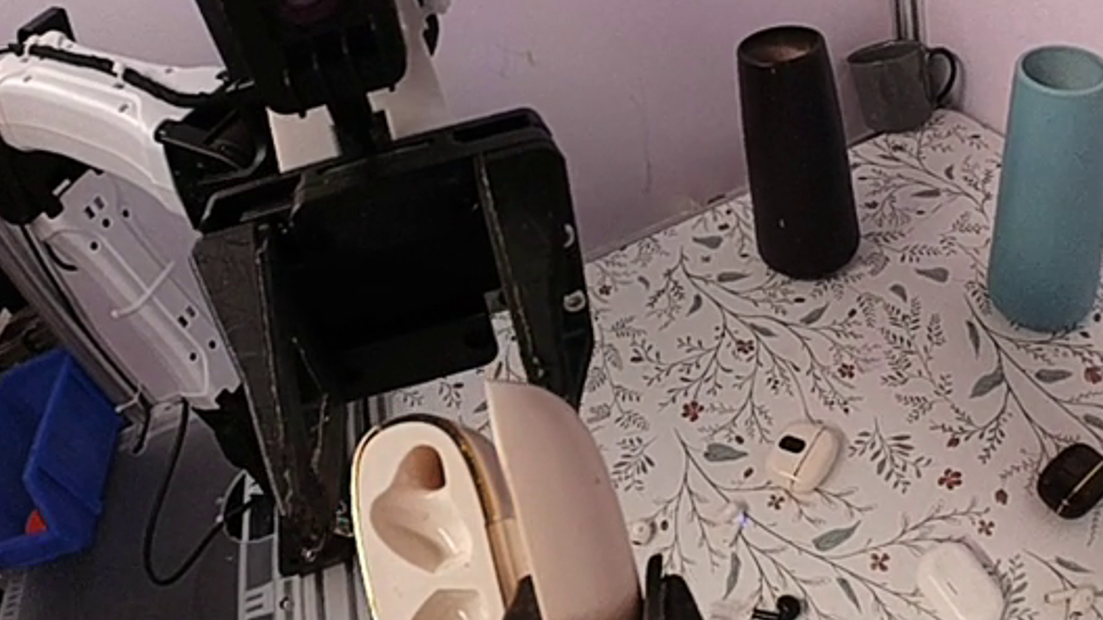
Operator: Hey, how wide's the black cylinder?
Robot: 84 millimetres
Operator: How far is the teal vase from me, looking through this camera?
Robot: 426 millimetres
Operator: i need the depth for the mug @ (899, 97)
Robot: 740 millimetres
